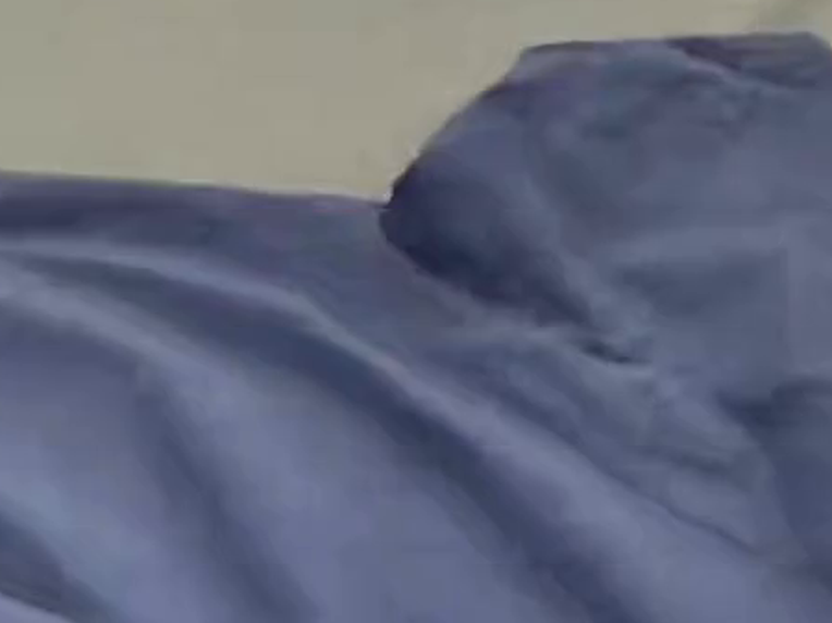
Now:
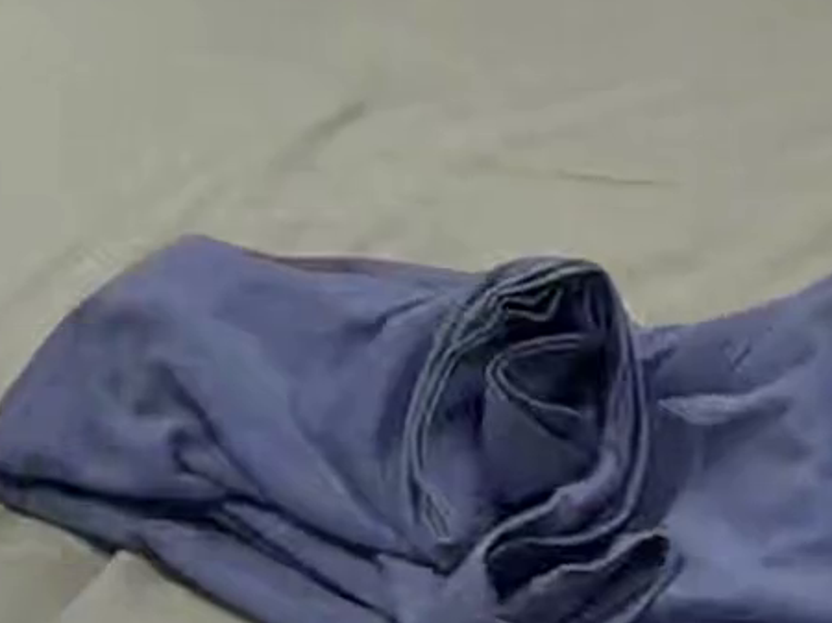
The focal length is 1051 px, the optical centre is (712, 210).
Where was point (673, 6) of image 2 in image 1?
out of view
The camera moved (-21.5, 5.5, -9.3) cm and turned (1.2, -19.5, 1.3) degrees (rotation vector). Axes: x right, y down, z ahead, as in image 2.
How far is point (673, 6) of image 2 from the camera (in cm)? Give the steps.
In image 1: out of view, so can't triangulate
Depth ≈ 57.8 cm
